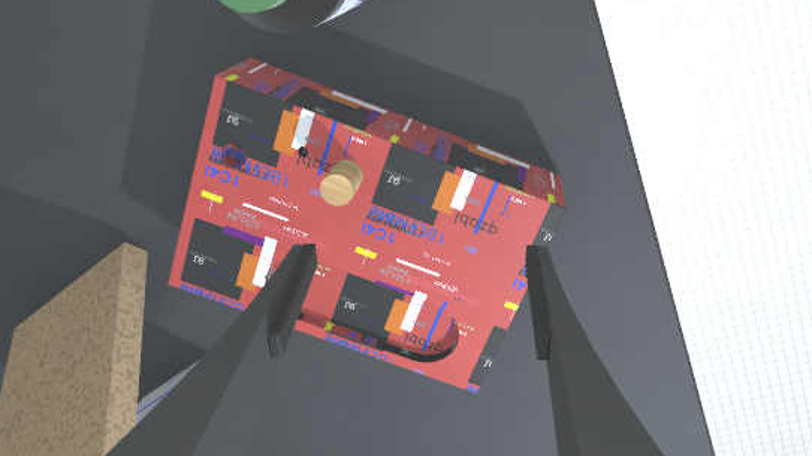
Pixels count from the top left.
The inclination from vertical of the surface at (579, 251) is 90°.
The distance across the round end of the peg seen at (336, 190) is 1.6 cm.
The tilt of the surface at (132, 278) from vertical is 0°.
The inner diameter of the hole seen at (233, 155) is 1.3 cm.
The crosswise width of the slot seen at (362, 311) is 4.0 cm.
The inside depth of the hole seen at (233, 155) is 0.8 cm.
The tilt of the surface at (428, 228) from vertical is 90°.
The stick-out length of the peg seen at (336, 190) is 2.1 cm.
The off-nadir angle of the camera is 27°.
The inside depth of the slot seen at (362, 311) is 0.7 cm.
